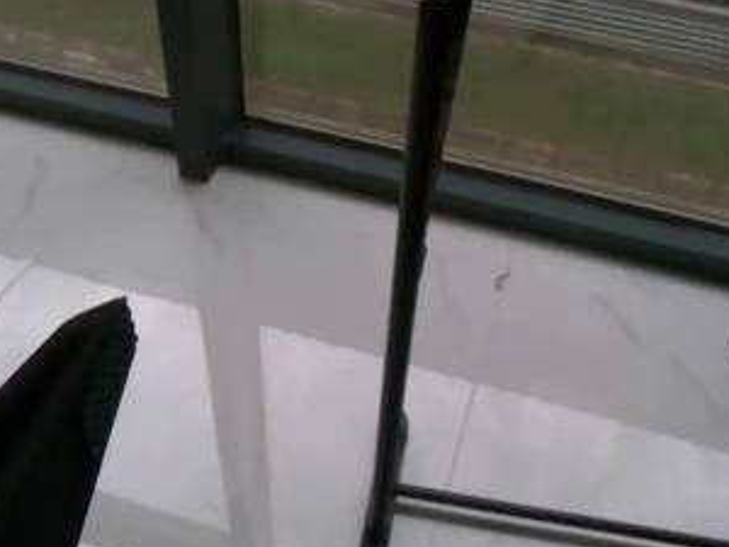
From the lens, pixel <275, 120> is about 1630 millimetres away.
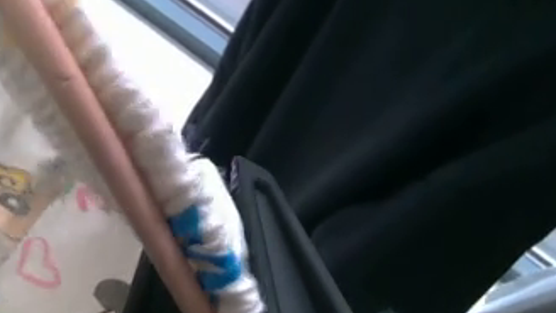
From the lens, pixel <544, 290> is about 1279 millimetres away.
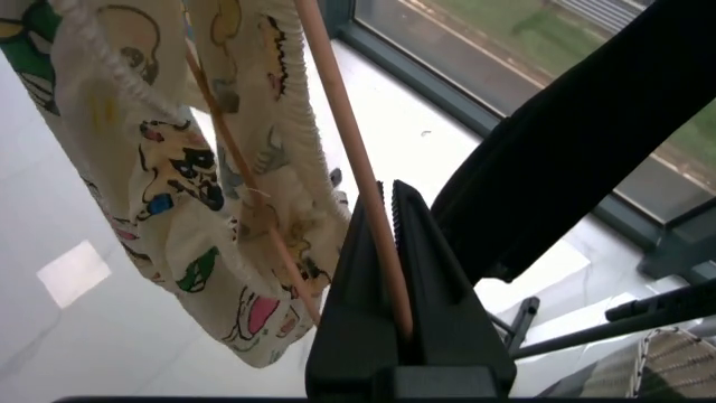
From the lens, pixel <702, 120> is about 922 millimetres away.
